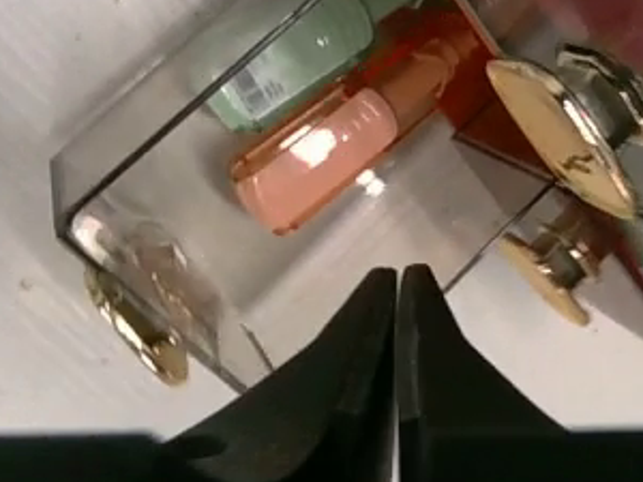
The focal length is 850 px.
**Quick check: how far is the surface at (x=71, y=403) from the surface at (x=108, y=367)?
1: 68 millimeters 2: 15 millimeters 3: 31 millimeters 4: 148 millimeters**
2

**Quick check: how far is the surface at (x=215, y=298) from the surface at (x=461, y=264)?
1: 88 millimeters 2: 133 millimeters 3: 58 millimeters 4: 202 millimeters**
1

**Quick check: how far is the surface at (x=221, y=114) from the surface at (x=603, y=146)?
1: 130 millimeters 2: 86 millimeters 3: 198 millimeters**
1

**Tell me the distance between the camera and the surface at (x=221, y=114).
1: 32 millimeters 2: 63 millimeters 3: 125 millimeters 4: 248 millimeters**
4

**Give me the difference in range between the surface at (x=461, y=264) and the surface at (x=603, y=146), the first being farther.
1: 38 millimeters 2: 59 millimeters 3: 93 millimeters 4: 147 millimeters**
4

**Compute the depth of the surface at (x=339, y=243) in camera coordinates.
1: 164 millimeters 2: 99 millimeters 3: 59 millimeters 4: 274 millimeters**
4

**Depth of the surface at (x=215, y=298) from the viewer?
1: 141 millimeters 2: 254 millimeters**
2

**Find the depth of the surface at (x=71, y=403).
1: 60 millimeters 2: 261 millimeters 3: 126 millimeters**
2

